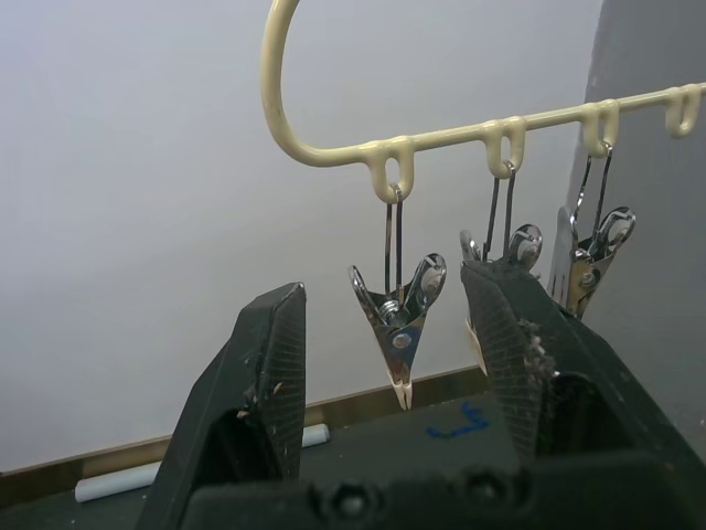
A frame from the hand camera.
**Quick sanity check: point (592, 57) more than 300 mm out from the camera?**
yes

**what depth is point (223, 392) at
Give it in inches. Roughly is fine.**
Close to 3 in.

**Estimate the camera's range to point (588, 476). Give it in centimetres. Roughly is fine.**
It's about 5 cm away.

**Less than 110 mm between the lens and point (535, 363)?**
yes

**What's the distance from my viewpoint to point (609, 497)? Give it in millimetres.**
Maybe 49 mm.

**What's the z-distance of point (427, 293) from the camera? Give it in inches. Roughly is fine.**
Estimated at 7 in.

